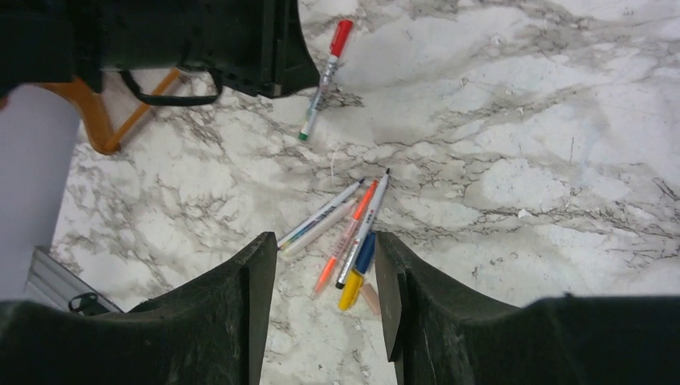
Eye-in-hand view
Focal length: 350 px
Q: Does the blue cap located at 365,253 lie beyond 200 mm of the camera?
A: yes
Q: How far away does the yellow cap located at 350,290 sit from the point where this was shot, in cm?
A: approximately 35.6 cm
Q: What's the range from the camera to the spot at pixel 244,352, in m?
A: approximately 0.095 m
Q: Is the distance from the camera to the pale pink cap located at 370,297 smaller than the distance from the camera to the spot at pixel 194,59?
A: no
